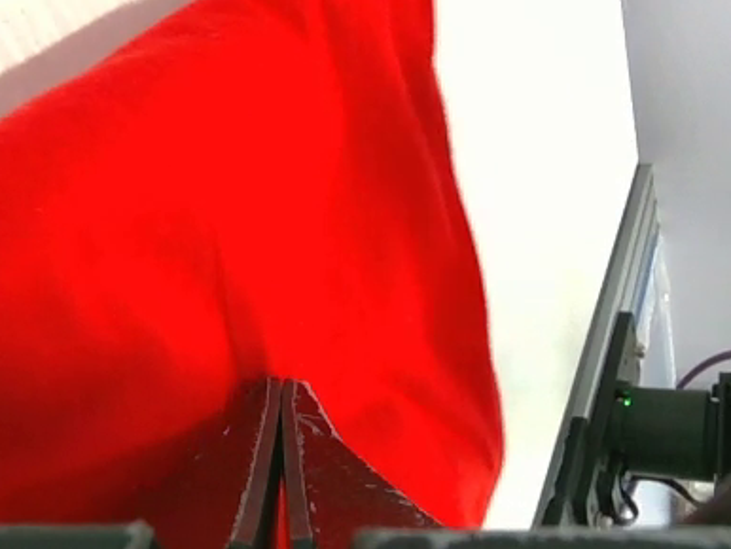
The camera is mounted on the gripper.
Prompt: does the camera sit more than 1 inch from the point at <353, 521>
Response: yes

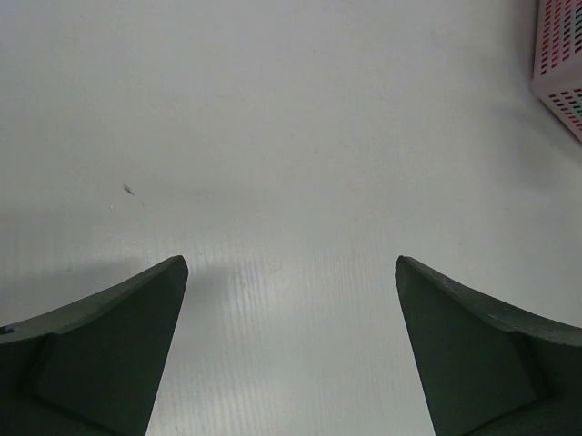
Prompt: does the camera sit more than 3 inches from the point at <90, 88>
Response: yes

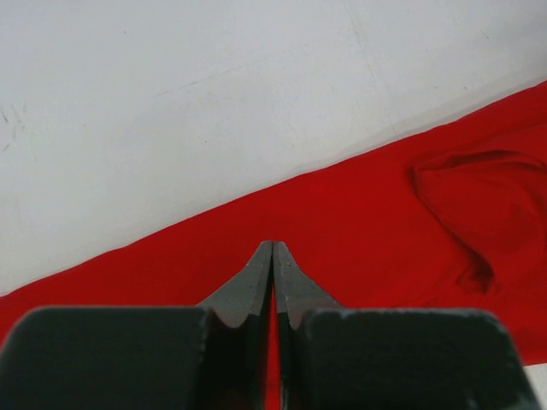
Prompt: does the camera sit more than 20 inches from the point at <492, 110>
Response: no

